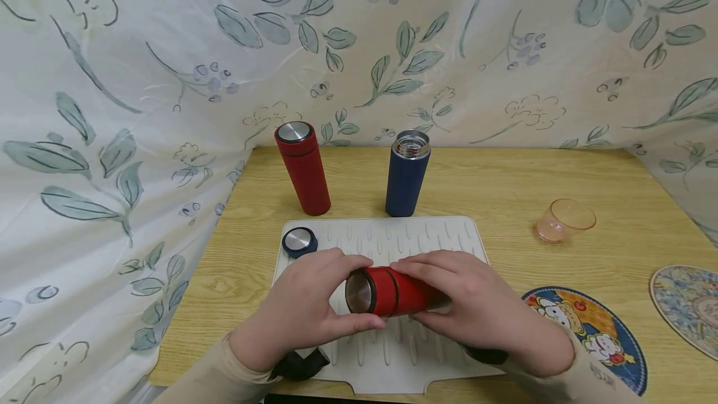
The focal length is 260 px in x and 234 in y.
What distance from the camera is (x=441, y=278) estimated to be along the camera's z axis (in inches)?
11.03

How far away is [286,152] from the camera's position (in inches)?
17.06

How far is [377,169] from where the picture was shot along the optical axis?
671 millimetres

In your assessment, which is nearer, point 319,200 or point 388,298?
point 388,298

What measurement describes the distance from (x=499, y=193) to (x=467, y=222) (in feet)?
0.427

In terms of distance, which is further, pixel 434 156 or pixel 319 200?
pixel 434 156

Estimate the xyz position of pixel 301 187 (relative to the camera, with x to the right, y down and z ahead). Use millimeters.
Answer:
(-109, -32, 515)

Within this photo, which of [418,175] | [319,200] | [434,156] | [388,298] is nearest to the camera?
[388,298]

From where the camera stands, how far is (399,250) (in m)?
0.517

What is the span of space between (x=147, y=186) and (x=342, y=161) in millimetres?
417

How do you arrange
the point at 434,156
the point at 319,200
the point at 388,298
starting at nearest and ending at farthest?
the point at 388,298 < the point at 319,200 < the point at 434,156

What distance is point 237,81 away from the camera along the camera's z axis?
0.456 metres

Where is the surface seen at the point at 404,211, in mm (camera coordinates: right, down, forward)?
(100, 23, 555)

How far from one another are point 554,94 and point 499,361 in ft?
2.010

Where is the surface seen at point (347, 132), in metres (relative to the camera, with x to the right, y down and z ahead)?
(-0.025, -0.203, 0.689)

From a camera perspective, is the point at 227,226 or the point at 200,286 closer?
the point at 200,286

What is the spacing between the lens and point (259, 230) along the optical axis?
22.35 inches

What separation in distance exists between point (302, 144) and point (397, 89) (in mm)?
296

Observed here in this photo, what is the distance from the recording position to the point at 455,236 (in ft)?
1.748

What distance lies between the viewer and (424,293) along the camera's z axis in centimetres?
31.6

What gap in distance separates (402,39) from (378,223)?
1.301 ft

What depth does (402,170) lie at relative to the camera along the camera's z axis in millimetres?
470

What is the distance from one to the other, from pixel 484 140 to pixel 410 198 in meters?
0.338
